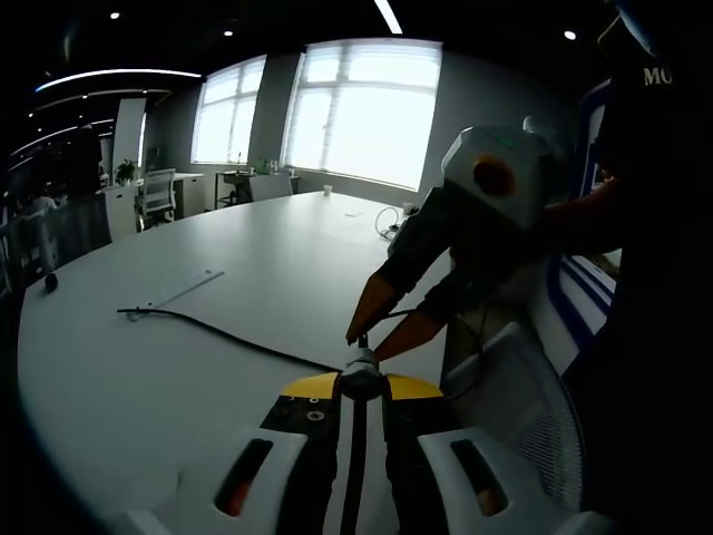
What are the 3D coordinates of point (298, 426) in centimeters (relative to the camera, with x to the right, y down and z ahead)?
(-2.1, 5.3, 6.5)

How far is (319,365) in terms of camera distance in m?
0.368

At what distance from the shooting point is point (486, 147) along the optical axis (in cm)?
10.8

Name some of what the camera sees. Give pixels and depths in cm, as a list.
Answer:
- gland (359, 380): 10.2 cm

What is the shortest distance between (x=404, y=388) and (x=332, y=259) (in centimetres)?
68.9

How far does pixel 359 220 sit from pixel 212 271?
2.994 ft

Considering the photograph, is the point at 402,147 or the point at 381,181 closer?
the point at 402,147

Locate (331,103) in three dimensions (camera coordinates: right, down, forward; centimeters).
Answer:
(-34.7, -199.6, 229.5)

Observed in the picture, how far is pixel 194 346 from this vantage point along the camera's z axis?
12.84 inches

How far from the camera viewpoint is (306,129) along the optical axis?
252.1 centimetres

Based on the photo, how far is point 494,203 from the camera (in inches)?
5.04

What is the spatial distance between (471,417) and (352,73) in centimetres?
312.7

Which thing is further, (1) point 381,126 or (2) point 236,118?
(2) point 236,118

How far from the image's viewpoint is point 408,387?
0.299 ft

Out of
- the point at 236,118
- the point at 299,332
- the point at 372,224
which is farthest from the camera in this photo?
the point at 236,118

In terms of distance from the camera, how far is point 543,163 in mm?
96

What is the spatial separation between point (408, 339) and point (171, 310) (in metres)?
0.501

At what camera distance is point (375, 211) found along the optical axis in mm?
1649
